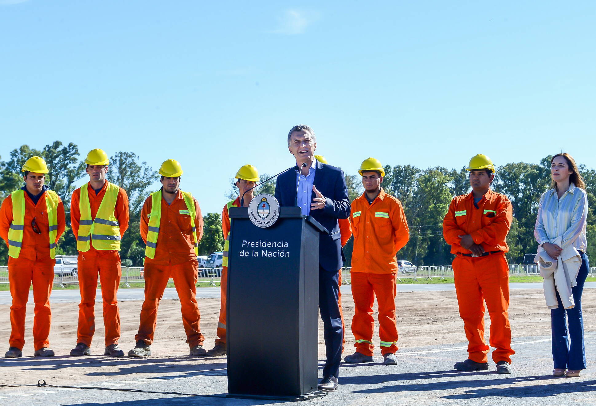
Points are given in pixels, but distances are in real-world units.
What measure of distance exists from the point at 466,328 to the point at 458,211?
1361 mm

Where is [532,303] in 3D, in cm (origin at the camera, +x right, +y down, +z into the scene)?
(789, 338, 2198)

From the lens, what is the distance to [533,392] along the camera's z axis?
5602 millimetres

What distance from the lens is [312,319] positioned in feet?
17.3

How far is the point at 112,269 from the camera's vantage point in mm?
8672

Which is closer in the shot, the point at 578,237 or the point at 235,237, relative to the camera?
the point at 235,237

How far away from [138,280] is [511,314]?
22162mm

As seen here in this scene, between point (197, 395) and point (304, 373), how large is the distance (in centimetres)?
91

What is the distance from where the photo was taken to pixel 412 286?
116ft

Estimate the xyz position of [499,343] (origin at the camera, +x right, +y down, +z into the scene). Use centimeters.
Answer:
(221, 154, 717)

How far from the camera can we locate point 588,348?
8.95m

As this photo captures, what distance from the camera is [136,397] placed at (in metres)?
5.18

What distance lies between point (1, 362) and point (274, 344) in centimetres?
464

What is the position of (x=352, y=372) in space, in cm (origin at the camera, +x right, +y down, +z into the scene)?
(59, 182, 702)

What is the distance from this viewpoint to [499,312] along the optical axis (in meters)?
7.25

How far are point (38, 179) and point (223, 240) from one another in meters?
60.6

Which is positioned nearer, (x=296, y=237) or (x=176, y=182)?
(x=296, y=237)

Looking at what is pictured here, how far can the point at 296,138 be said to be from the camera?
5.60m

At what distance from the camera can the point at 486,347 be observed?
735 cm

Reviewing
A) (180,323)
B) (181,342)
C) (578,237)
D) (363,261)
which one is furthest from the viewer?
(180,323)

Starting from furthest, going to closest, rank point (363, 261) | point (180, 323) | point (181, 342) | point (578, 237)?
point (180, 323) > point (181, 342) > point (363, 261) > point (578, 237)

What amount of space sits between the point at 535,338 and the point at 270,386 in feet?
22.7

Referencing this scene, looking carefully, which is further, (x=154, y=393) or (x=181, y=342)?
(x=181, y=342)
